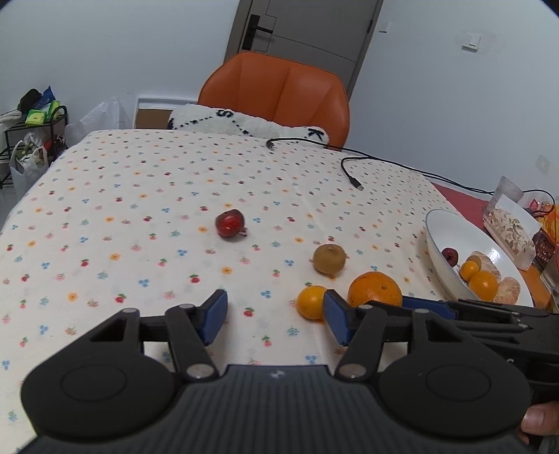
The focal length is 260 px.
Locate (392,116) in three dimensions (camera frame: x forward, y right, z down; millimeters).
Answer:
(1262, 649, -659)

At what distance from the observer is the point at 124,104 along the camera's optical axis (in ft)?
4.121

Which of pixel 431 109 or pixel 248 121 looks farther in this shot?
pixel 431 109

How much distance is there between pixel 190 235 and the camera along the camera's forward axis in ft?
0.711

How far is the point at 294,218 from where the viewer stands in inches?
10.87

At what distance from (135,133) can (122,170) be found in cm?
13.4

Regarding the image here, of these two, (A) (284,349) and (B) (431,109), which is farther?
(B) (431,109)

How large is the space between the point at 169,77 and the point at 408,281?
5.317 feet

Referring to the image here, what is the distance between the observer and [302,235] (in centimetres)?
25.7

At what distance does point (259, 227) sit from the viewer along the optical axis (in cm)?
24.9

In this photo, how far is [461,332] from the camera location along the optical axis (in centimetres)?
7.1

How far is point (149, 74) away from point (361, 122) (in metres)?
1.373

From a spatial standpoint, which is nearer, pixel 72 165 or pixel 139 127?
pixel 72 165

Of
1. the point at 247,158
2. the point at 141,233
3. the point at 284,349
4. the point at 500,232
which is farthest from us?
the point at 500,232

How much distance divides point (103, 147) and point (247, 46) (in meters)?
1.378

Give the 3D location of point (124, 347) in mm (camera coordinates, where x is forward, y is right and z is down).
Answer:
(62, -45, 34)

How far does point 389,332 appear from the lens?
0.298ft

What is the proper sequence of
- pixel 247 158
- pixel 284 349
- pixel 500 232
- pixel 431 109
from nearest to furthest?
pixel 284 349, pixel 247 158, pixel 500 232, pixel 431 109

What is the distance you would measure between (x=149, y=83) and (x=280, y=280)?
5.264 ft

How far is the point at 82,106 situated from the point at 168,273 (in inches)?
68.39

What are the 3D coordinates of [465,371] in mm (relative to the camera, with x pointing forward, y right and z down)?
(49, 50, 37)

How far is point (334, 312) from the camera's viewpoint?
132 millimetres

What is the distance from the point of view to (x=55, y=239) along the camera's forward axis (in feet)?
0.533
